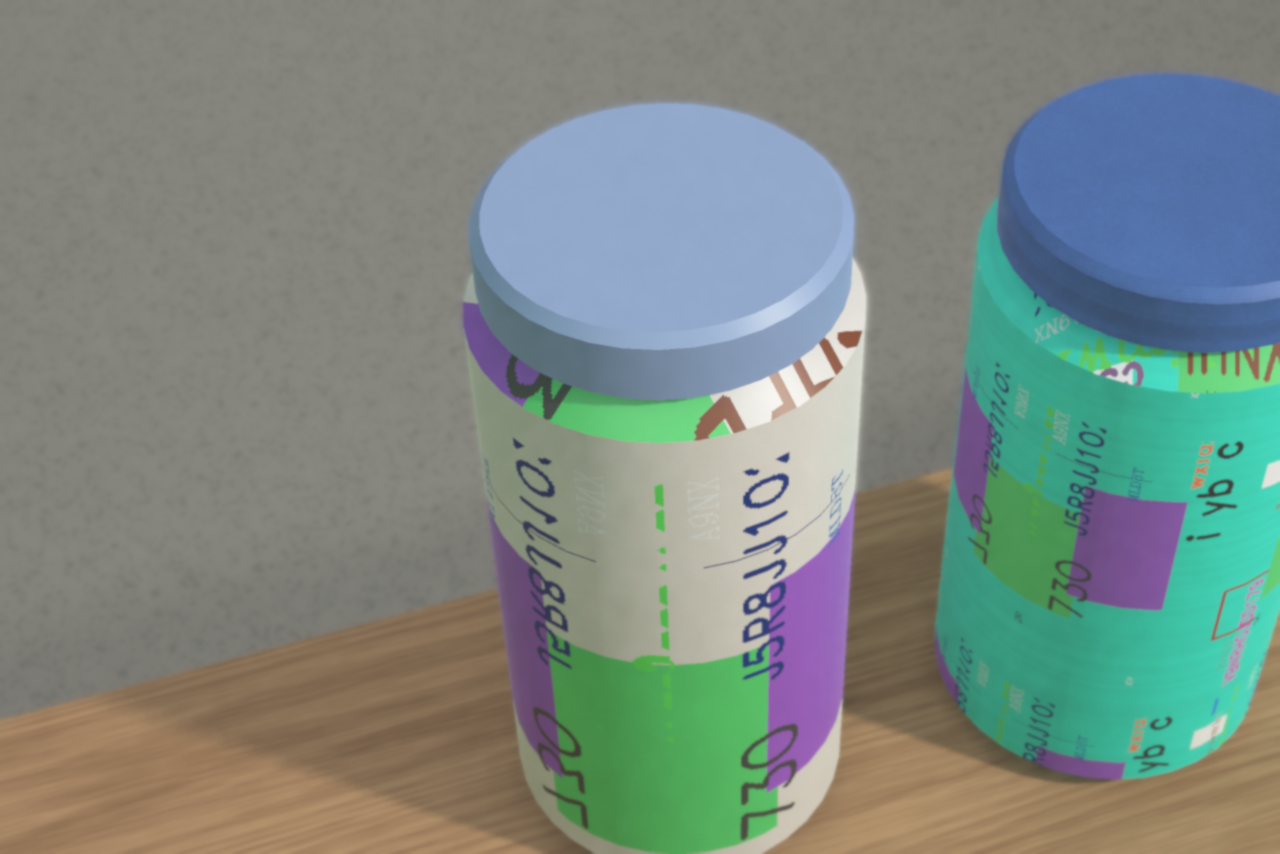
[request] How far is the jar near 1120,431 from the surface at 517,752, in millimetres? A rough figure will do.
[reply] I'd say 161 mm.
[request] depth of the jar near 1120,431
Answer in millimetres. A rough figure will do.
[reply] Roughly 351 mm.
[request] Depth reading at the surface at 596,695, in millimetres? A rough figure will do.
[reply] Its depth is about 372 mm.
